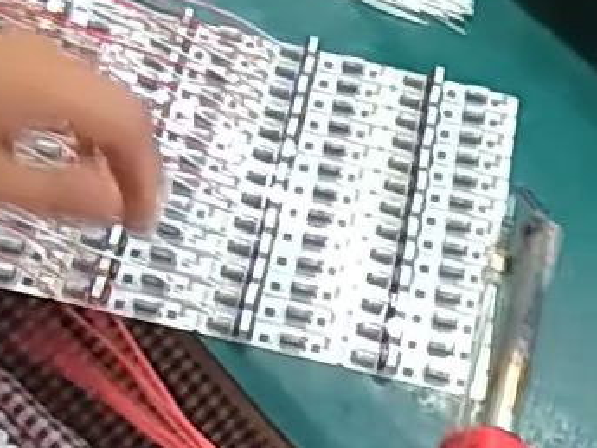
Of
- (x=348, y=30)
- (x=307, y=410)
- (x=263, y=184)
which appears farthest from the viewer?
(x=348, y=30)

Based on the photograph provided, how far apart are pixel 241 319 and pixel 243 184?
3.20 inches

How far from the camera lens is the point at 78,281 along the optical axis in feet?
1.636

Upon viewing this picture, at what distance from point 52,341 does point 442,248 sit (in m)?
0.265

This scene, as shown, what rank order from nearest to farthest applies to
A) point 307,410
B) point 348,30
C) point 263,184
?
point 307,410 → point 263,184 → point 348,30

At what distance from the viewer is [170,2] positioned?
584mm

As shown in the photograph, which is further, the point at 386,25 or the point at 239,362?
the point at 386,25

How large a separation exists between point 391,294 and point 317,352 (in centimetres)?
5.3

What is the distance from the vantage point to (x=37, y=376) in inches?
24.61

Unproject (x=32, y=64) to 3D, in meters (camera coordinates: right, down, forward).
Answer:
(-0.095, -0.057, 0.345)

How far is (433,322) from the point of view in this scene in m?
0.510

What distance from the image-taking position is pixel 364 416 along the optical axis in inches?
18.89

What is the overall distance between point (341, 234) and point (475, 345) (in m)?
0.092

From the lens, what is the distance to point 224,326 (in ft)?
1.632

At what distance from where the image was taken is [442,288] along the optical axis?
521 millimetres

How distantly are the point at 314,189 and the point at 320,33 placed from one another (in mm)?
109

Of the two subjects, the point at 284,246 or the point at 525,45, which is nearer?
the point at 284,246

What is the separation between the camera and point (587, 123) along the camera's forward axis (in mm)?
587

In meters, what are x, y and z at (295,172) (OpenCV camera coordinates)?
(-0.002, -0.029, 0.543)

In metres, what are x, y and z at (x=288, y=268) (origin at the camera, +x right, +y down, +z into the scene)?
(-0.006, 0.024, 0.515)

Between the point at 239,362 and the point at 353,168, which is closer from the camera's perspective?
the point at 239,362

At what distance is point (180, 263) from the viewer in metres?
0.507

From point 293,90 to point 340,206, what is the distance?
80 millimetres
